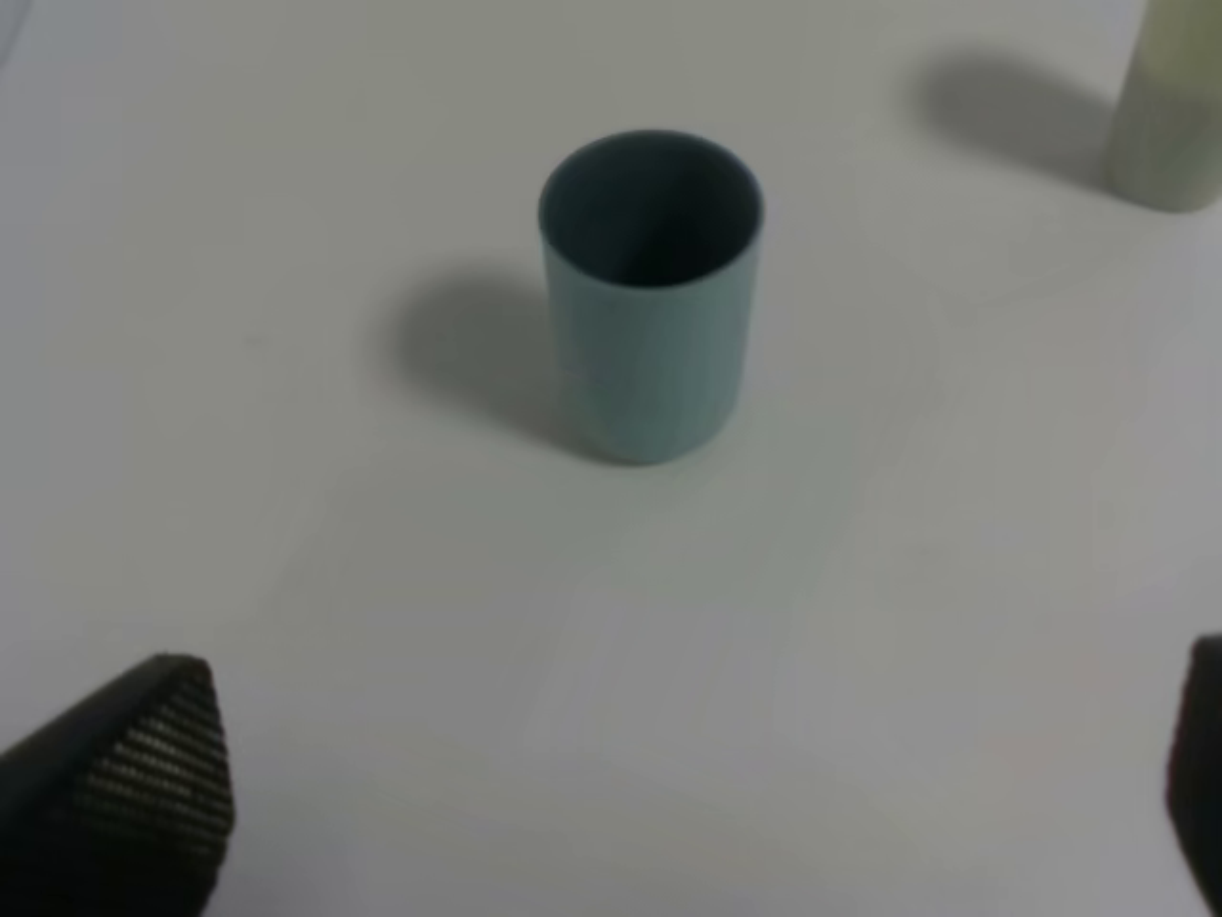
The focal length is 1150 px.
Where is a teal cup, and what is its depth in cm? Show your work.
Location: (652, 214)
Edge pixels: (619, 459), (661, 133)
Apparent size = √((661 − 619)² + (459 − 133)²) = 329 px
Actual size ≈ 10.6 cm
Depth = focal length × actual size / apparent size = 1150 × 10.6 / 329 = 37.1 cm
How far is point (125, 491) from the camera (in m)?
0.388
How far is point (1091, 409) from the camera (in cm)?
39.4
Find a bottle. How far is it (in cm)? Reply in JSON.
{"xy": [1165, 157], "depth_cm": 41.9}
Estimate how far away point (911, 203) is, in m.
0.450
